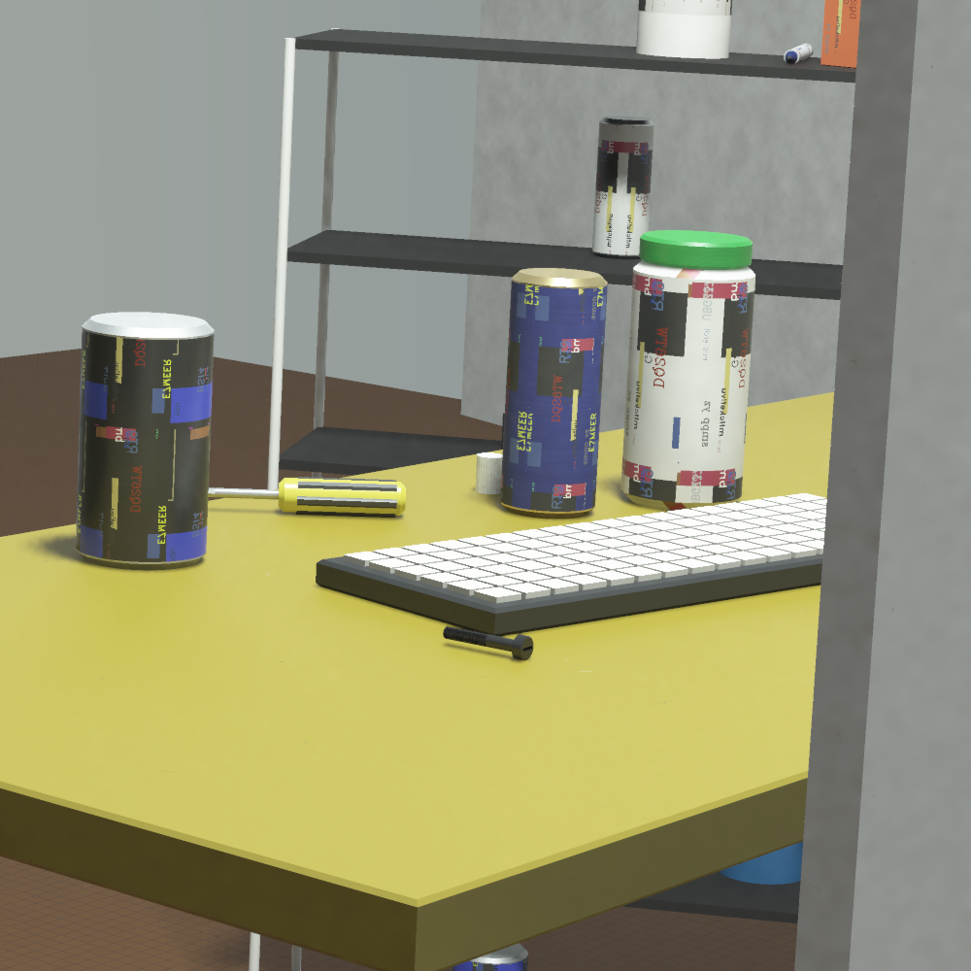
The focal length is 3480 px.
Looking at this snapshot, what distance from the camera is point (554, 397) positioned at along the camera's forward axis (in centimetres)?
190.9

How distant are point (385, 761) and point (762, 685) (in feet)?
0.761

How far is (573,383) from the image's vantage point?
1.910 meters

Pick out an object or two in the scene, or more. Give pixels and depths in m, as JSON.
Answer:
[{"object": "can", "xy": [144, 440], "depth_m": 1.724}, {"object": "jar", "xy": [687, 370], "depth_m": 1.947}]

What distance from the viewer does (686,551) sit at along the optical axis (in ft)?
5.809

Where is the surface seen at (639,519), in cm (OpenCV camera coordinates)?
(8.2, 1.8, 184.6)

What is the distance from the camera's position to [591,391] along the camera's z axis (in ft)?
6.294

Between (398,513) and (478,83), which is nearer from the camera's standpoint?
(398,513)

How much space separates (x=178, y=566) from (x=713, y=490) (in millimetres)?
358

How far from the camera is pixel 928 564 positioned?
1.102 metres

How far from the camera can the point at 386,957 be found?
123.3 cm

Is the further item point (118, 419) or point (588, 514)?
point (588, 514)

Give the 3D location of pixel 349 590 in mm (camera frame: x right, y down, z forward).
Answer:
(-67, 52, 1704)

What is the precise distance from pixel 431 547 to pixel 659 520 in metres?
0.158

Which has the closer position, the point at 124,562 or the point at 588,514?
the point at 124,562

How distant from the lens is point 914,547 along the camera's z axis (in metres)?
1.093

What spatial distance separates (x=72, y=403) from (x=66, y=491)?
3.224 feet

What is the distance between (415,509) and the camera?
193.4 cm
